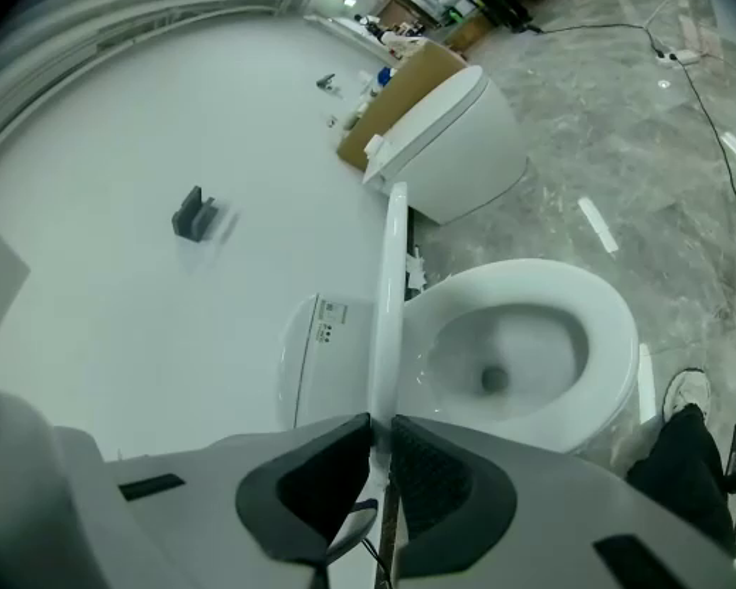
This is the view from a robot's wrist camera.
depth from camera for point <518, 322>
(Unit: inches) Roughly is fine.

14 inches

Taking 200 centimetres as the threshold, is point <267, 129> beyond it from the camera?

no

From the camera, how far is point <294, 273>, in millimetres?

844 millimetres

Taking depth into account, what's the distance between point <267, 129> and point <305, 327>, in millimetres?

1161 millimetres

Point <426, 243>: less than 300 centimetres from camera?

yes

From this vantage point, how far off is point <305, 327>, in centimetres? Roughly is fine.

50 centimetres

